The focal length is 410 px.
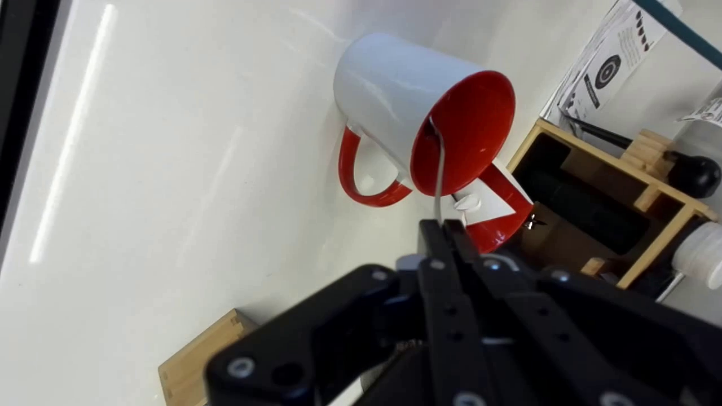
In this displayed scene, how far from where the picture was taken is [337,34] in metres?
0.301

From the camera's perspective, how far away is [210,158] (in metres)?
0.301

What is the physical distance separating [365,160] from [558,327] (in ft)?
1.011

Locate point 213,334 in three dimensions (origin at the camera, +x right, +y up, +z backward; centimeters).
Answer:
(-14.4, -12.5, -39.8)

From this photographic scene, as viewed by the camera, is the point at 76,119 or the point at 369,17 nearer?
the point at 76,119

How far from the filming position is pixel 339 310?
0.340 ft

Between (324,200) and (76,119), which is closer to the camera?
(76,119)

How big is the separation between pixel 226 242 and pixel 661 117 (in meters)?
0.579

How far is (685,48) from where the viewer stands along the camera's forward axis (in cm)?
55.5

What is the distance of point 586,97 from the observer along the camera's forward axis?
0.545 meters

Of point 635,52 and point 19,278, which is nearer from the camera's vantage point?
point 19,278

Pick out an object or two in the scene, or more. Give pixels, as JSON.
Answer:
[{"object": "metal spoon", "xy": [439, 175]}]

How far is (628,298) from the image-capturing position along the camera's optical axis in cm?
10.9

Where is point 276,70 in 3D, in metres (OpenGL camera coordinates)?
(-0.061, 0.094, -0.291)

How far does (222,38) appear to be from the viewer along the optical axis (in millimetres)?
259

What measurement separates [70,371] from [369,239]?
0.974 ft

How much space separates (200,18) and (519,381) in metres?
0.253

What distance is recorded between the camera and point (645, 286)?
45.5 cm
